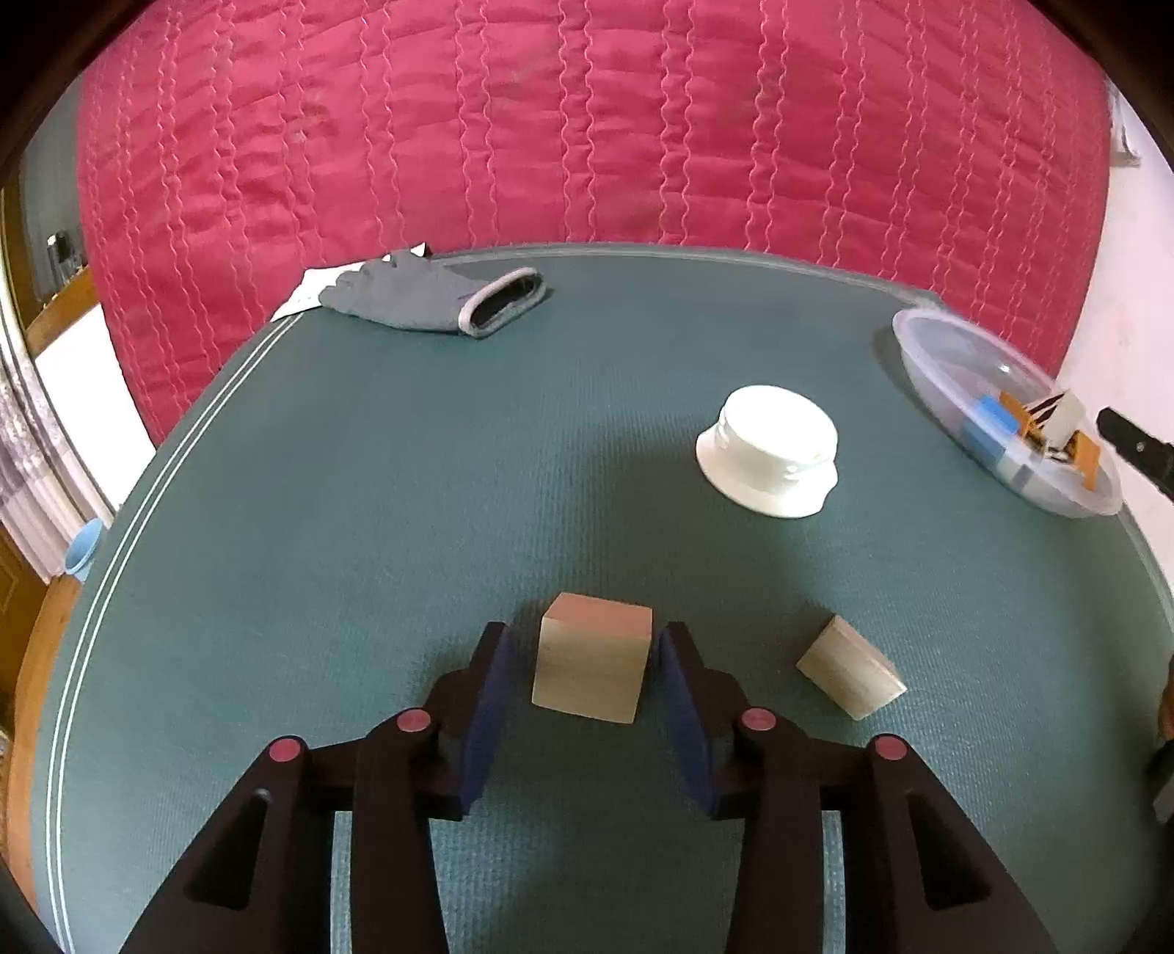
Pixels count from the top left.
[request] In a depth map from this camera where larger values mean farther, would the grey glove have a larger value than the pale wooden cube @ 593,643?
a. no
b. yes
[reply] b.
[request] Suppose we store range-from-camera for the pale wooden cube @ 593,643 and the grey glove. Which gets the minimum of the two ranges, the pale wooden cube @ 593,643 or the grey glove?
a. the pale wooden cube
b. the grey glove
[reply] a.
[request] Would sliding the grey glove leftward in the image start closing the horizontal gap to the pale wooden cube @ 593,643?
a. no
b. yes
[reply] a.
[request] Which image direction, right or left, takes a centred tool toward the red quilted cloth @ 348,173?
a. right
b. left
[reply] b.
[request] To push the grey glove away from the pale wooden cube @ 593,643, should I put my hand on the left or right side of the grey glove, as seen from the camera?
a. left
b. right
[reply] b.
